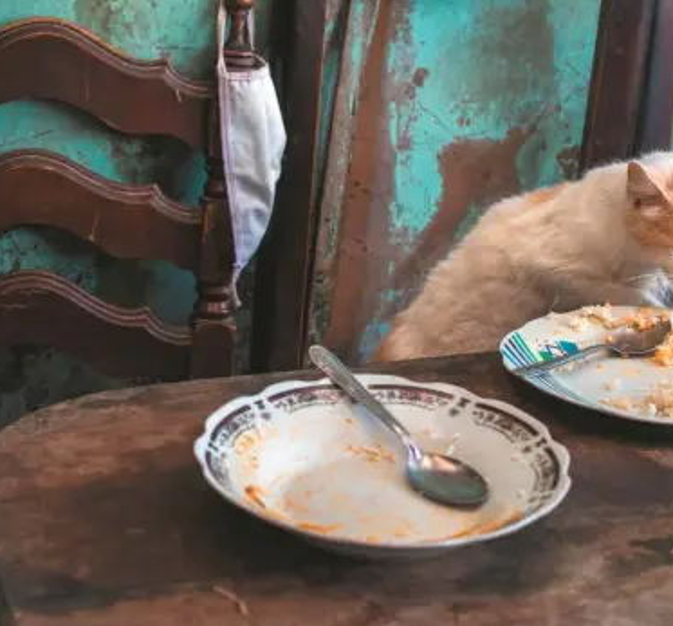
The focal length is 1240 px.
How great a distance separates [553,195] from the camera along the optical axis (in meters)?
1.77

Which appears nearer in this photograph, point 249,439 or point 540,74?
point 249,439

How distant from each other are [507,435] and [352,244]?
3.51 feet

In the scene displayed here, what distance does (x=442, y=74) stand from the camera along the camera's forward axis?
2.02 meters

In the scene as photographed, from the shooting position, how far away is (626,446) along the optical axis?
1.11 meters

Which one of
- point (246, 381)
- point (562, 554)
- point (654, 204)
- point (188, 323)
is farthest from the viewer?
point (188, 323)

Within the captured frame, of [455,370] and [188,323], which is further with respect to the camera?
[188,323]

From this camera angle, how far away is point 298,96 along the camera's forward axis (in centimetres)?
188

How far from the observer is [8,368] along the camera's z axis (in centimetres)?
195

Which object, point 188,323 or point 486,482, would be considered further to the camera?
point 188,323

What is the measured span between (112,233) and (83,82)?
0.21 metres

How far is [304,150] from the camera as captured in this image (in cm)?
191

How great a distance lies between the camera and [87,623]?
31.5 inches

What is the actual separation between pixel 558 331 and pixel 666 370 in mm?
125

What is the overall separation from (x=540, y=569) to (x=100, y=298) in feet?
3.82

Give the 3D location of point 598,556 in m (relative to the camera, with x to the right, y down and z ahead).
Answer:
(0.19, 0.18, 0.92)

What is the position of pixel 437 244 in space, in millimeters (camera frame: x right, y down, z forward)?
(172, -117, 2124)

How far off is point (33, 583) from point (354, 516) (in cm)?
25

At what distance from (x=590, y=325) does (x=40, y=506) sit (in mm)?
639

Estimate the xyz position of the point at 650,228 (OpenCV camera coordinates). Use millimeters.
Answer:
(400, -108, 1589)

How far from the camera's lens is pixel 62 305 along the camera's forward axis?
1.78 m

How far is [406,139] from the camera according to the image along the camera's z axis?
80.3 inches

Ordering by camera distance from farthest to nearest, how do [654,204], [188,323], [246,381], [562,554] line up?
1. [188,323]
2. [654,204]
3. [246,381]
4. [562,554]
